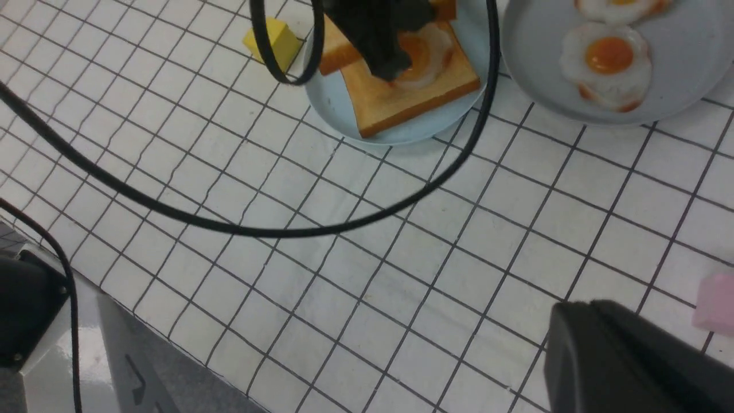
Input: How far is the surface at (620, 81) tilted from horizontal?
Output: 5 deg
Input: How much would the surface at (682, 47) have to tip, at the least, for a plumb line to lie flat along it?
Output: 88 deg
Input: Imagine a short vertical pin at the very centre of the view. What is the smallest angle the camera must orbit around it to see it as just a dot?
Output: 25 deg
